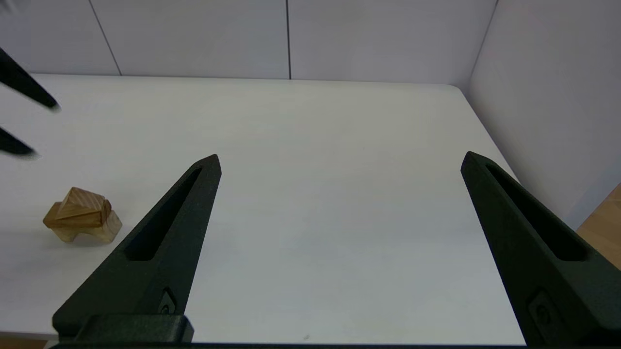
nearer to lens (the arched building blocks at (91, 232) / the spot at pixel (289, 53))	The arched building blocks at (91, 232)
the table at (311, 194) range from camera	43.7cm
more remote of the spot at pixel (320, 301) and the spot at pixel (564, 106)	The spot at pixel (564, 106)
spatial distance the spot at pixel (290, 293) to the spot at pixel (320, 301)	3.2cm
